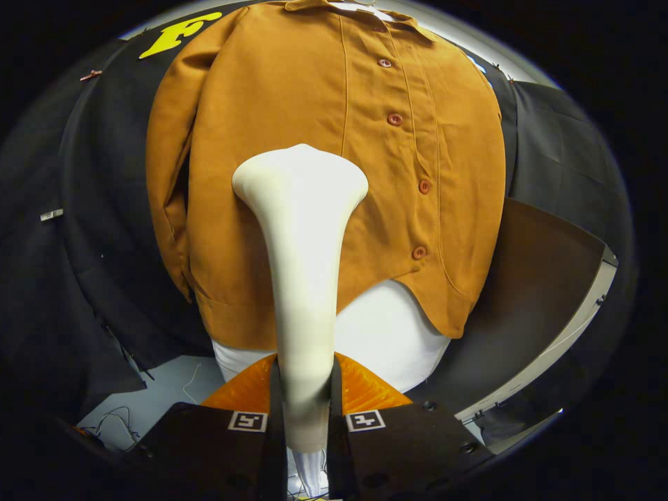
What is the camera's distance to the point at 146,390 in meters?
0.691

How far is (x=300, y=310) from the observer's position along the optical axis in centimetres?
11.0

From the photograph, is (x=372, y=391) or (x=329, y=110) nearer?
(x=372, y=391)

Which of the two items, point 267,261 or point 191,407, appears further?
point 267,261

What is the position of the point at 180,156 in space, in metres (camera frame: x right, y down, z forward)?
(-0.142, -0.107, 0.163)

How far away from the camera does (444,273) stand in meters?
0.240

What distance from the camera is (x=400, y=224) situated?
216 mm

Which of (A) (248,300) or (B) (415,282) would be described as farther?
(B) (415,282)

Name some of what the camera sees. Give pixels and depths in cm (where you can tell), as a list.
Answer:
- white garment steamer [303, 278]: 11.4 cm
- white form [386, 334]: 25.4 cm
- brown panel [539, 286]
- brown button-up shirt [289, 111]: 16.4 cm

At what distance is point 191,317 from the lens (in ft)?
2.327

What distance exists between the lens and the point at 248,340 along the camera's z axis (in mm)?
217

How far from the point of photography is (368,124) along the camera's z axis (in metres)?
0.183

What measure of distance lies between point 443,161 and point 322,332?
222mm

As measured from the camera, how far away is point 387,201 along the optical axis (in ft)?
0.680

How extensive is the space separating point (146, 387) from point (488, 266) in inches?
62.66

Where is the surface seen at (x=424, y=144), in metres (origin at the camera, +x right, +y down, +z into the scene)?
(0.095, -0.124, 0.196)

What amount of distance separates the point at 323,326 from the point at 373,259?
0.407ft

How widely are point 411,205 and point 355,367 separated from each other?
0.564ft
